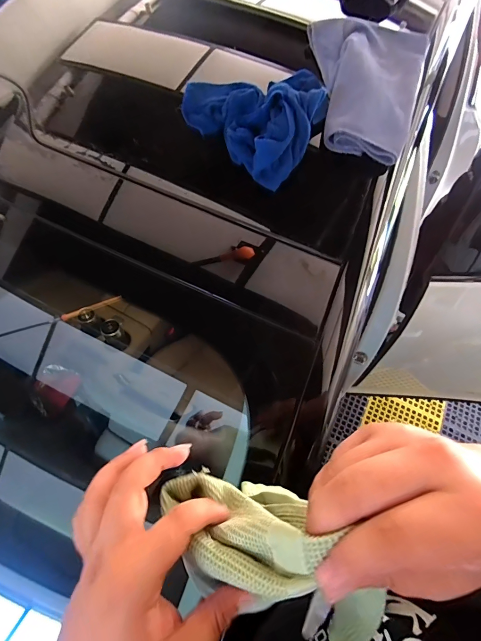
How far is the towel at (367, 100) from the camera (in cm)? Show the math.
Endpoints: (371, 22), (372, 159)
Real size ≈ 21.3 cm
Size in pixels = √((372 - 371)² + (159 - 22)²) = 137 px
Focal length ≈ 330 px
Depth = focal length × real size / size in pixels = 330 × 21.3 / 137 = 51.3 cm
